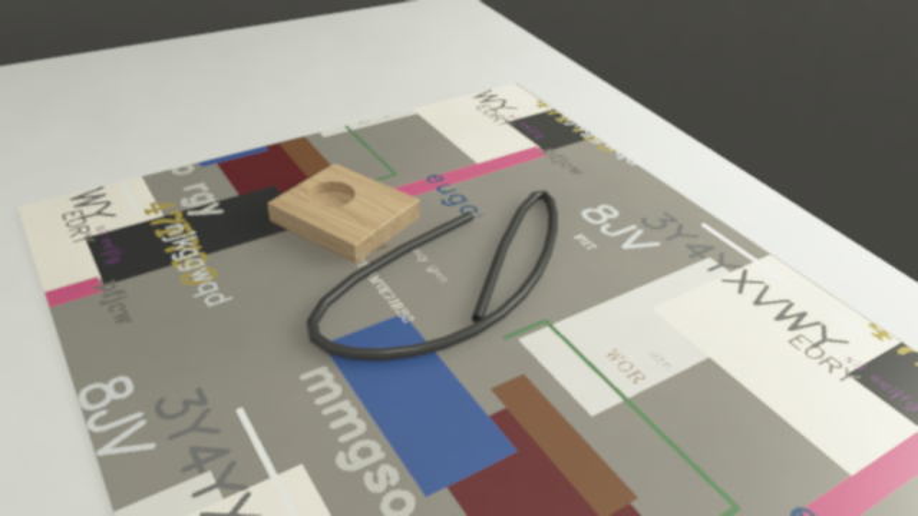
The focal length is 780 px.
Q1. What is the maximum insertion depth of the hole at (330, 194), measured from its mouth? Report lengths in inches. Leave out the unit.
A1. 0.3

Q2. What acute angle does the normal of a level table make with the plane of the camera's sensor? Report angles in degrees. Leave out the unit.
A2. 38

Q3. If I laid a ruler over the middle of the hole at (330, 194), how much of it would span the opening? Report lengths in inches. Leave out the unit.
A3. 1.2

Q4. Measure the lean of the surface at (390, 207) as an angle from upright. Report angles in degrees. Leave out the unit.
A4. 89

